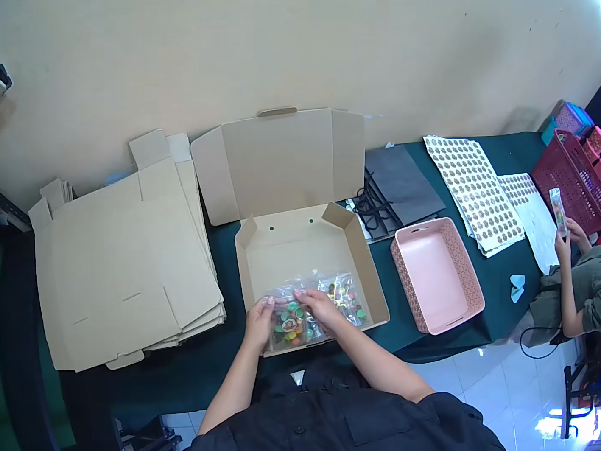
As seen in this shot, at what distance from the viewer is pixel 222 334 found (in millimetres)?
636

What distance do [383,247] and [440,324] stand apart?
0.293 meters

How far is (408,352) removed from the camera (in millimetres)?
690

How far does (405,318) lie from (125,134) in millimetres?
925

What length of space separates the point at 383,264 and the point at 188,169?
1.956ft

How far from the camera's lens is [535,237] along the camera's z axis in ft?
2.589

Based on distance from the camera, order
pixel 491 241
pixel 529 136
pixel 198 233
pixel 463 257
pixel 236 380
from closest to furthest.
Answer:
pixel 236 380, pixel 198 233, pixel 463 257, pixel 491 241, pixel 529 136

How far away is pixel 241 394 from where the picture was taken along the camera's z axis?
0.414 meters

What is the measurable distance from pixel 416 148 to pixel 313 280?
67.2 centimetres

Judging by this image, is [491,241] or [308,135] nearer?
[308,135]

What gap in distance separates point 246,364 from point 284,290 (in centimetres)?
18.2

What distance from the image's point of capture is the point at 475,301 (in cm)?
65.1

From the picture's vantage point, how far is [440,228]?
78.8cm

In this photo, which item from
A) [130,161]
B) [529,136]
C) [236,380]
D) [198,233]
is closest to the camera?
[236,380]

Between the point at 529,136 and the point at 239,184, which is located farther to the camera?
the point at 529,136

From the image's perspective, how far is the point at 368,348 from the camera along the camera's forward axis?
0.447 metres

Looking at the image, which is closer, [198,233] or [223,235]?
[198,233]

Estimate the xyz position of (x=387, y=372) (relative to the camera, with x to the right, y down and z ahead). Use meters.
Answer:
(0.159, 0.267, 0.399)

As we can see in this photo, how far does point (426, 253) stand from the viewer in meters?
0.720

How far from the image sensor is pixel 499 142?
1.075 meters

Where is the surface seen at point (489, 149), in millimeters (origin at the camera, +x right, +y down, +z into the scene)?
(961, -384, 1024)

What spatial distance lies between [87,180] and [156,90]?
34.0cm

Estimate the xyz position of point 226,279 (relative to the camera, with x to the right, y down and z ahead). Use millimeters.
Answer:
(-213, 155, 717)
